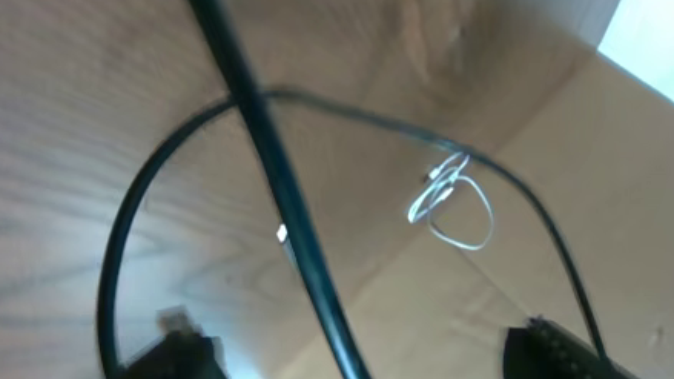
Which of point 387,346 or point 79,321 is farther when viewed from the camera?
point 387,346

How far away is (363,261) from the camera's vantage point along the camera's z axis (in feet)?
2.390

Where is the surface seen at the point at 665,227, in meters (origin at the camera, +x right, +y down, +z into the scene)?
(0.512, 0.060, 0.757)

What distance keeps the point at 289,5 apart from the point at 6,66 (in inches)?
4.30

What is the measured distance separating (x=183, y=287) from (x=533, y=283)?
624mm

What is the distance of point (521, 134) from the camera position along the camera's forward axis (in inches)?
33.24

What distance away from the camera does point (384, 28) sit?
282mm

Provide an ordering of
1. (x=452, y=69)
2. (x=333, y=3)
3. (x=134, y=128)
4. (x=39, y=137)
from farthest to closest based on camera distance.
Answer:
(x=452, y=69), (x=333, y=3), (x=134, y=128), (x=39, y=137)

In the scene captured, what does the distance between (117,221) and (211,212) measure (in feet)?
0.216

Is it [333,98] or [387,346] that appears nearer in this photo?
[333,98]

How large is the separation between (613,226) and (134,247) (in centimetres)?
74.9

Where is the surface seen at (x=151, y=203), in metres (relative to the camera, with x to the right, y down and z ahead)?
(-0.091, 0.007, 0.247)

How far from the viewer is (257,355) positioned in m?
0.674

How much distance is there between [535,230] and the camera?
2.662 ft

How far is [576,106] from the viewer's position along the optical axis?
825 millimetres

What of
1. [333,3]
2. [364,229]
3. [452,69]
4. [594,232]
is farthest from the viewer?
[594,232]

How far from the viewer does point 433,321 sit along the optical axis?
832mm

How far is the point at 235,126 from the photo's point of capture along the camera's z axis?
0.251 metres

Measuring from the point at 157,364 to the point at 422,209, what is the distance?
0.683 meters

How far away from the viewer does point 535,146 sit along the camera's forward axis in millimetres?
833

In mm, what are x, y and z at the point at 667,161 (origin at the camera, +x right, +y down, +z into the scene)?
(528, -44, 773)

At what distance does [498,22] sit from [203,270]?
0.302m

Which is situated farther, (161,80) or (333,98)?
(333,98)
